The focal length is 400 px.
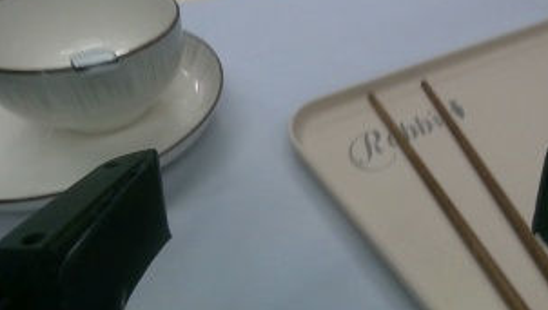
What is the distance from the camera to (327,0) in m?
0.402

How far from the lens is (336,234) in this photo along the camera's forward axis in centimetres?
20.6

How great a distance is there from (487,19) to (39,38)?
0.384 m

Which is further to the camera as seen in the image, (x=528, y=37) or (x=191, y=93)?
(x=528, y=37)

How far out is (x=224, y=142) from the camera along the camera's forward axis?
0.847 feet

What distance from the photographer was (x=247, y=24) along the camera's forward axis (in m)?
0.368

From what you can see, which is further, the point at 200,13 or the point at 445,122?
the point at 200,13

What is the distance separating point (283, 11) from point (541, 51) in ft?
0.785

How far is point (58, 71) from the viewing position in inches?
7.55

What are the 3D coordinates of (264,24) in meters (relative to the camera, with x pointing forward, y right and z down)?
(0.368, -0.009, -0.123)

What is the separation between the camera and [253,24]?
1.207 ft

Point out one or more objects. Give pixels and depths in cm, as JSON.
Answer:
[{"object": "chopsticks", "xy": [479, 171], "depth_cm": 22.7}]

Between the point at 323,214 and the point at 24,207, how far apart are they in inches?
5.77

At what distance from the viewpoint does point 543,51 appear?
321mm

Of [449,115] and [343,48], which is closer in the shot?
[449,115]

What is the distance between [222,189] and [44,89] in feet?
0.330

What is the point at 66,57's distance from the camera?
0.891 ft

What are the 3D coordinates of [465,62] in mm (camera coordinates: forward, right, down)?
(309, 158, -76)
